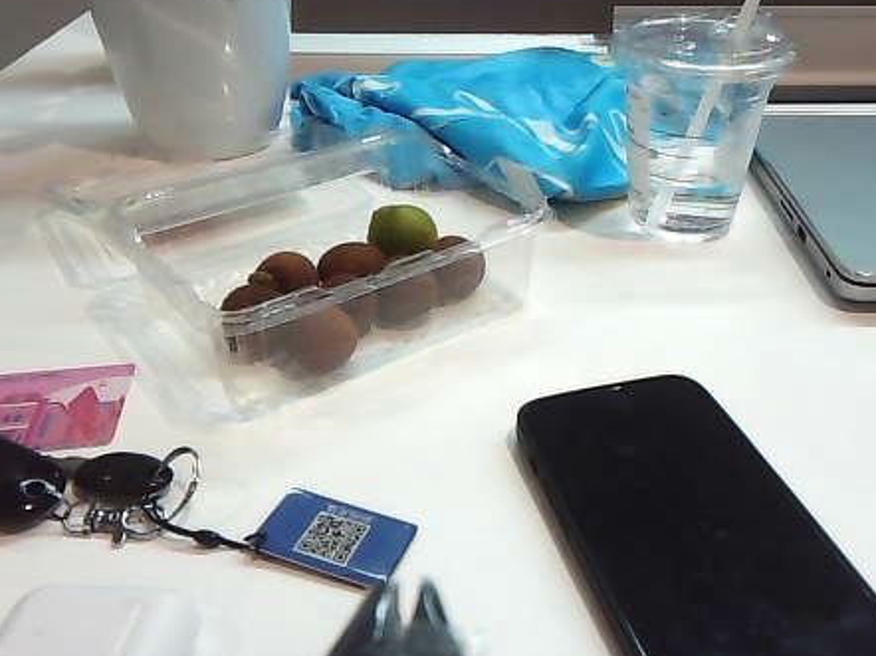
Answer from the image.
<question>In gripper-forward terms, how far away is the black phone from the tips?</question>
<answer>Approximately 146 millimetres.</answer>
<question>Before grasping the black phone, does the gripper need to go left?</question>
<answer>no</answer>
